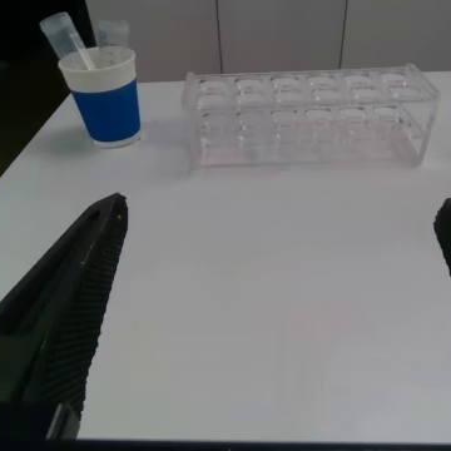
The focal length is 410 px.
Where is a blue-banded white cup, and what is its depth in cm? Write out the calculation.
Location: (102, 87)
Opposite edges: (75, 100), (137, 95)
Span in pixels = √((137 − 75)² + (100 − 95)²) = 62 px
Physical span ≈ 6.3 cm
Distance from the camera = focal length × physical span / span in pixels = 410 × 6.3 / 62 = 41.7 cm
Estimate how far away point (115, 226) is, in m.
0.110
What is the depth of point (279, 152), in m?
0.410
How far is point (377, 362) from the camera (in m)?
0.249
